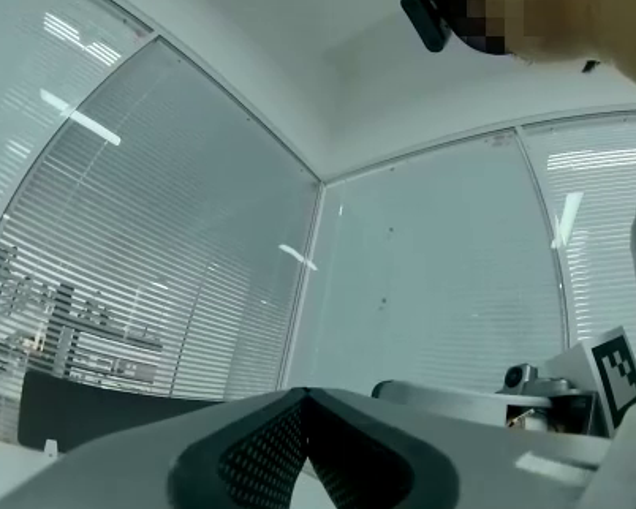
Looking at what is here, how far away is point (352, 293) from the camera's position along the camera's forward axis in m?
1.162

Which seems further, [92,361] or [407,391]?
[92,361]

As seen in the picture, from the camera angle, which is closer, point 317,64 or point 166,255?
point 166,255

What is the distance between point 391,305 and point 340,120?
168.3cm

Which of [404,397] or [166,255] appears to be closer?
[404,397]

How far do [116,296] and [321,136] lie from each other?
1693 mm

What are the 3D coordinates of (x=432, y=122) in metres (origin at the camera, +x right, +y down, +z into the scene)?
(0.729, -0.844, 1.355)

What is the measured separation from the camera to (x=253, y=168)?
1.198 metres

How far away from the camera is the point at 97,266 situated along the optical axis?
59.5cm

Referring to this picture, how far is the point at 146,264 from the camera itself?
28.67 inches

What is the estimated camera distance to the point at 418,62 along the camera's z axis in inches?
67.91

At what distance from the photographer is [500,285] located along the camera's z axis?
788mm

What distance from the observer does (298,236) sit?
1.407 meters

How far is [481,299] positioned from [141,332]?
1.245 metres

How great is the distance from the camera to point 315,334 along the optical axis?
117.5 cm

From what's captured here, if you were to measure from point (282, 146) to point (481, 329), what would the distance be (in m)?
1.396

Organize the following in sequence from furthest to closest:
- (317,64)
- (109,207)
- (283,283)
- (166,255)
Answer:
1. (317,64)
2. (283,283)
3. (166,255)
4. (109,207)

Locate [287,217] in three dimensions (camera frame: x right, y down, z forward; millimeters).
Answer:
(-175, -215, 1352)

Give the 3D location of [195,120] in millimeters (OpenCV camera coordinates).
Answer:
(-549, -620, 943)

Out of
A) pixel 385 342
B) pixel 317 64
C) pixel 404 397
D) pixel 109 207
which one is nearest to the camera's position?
pixel 404 397

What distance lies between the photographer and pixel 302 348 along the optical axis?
1181 mm

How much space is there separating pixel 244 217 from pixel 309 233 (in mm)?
484

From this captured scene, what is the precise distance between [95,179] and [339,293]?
1.143 metres
